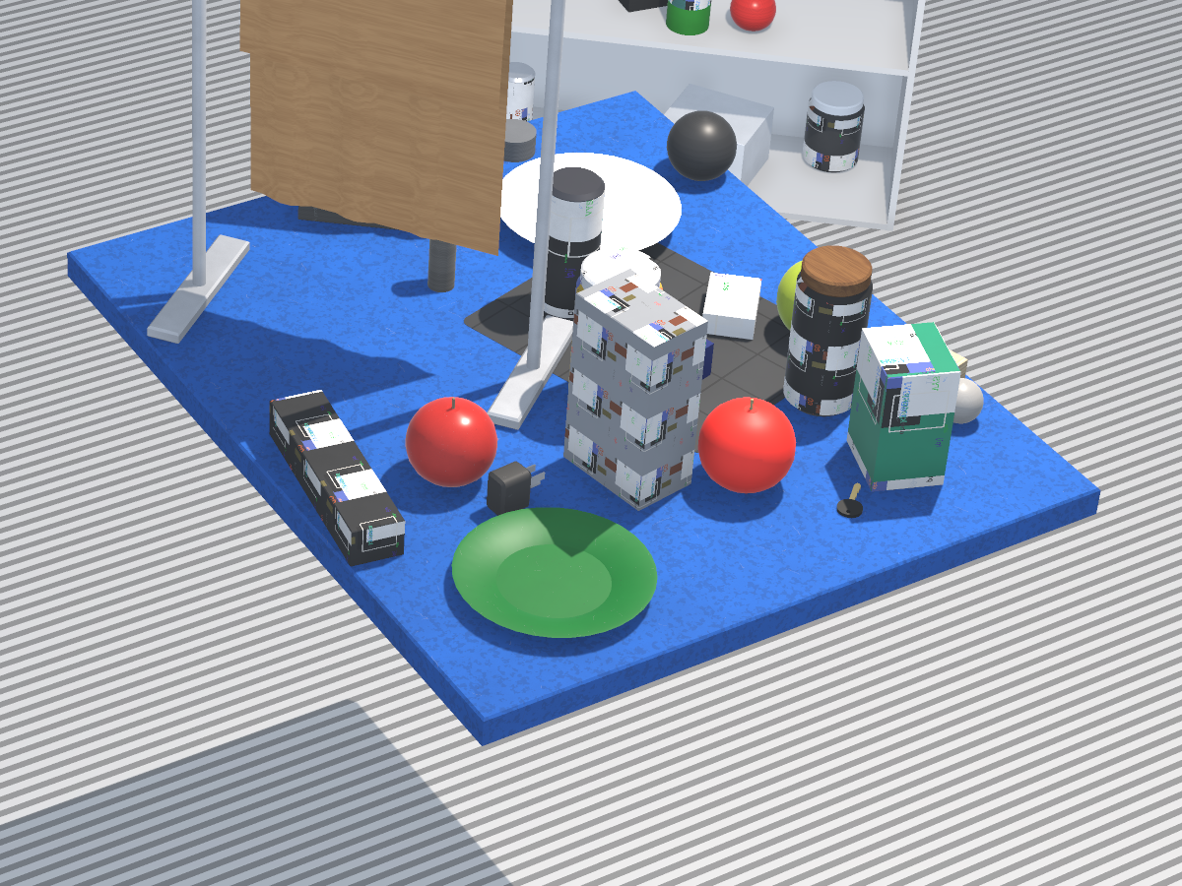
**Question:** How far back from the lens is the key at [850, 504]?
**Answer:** Approximately 2.99 meters

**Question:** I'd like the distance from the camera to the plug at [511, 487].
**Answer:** Approximately 2.93 meters

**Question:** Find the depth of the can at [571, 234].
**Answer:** Approximately 3.12 meters

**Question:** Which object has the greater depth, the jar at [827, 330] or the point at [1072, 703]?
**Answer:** The point at [1072, 703]

